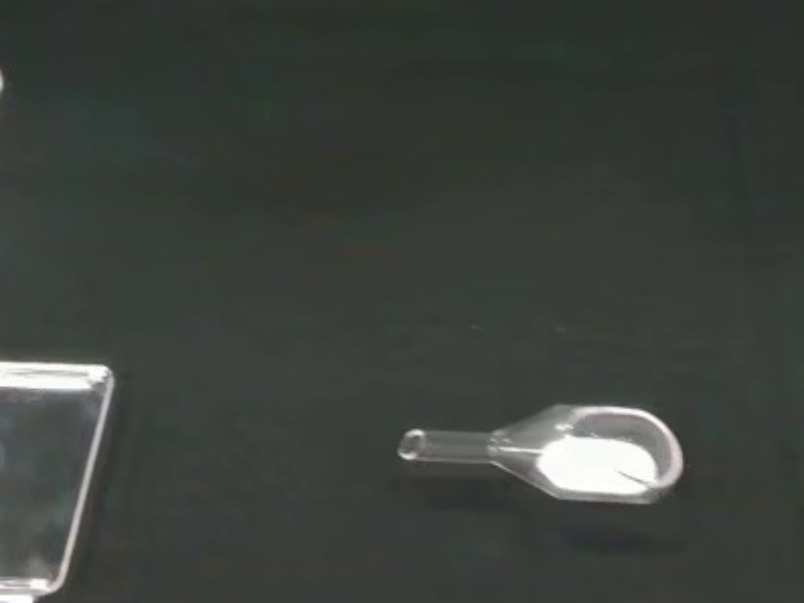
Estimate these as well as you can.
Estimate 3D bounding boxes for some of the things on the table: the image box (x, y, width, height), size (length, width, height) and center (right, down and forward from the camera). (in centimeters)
1. clear glass scoop: [399, 407, 286, 97], [10.7, 3.2, 1.6], [5.4, 5.9, 48.1] cm

